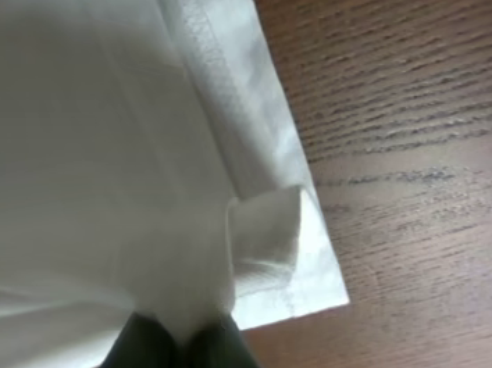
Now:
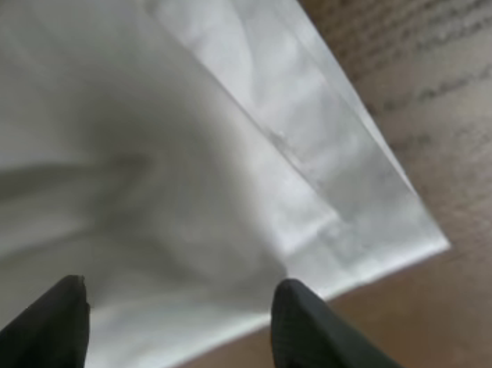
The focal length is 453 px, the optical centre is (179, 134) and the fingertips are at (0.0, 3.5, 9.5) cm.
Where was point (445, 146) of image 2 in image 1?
[357, 215]
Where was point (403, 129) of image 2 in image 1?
[335, 200]
